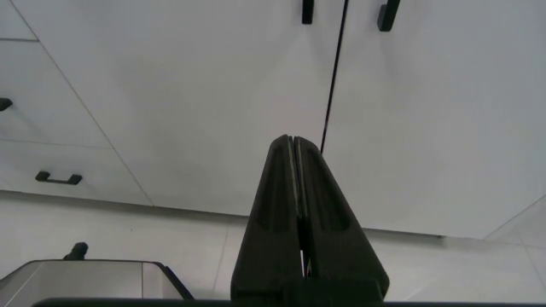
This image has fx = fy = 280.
Taking depth into account, the spot at pixel x=420, y=98 and the spot at pixel x=450, y=215 are 33.7 cm apart.
A string stretched from the spot at pixel x=109, y=41 to the spot at pixel x=79, y=122 would measure 19.2 cm.
Depth-wise, the spot at pixel x=450, y=215 exceeds the spot at pixel x=332, y=37 by 26.3 cm.
The distance from the camera to the spot at pixel x=79, y=122 is 45.5 cm.
